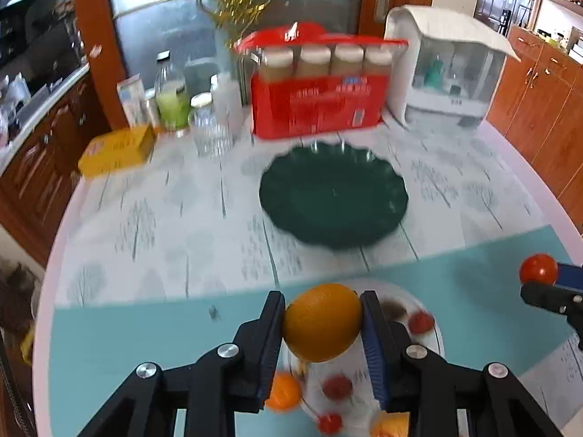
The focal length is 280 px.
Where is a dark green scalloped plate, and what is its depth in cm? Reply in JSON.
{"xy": [337, 196], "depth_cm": 45.2}
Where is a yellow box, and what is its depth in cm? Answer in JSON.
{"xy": [126, 148], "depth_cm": 46.7}
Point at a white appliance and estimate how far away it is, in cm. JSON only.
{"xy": [447, 75], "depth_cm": 49.7}
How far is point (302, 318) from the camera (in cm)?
10.2
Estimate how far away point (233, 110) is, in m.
0.537
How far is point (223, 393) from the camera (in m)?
0.060
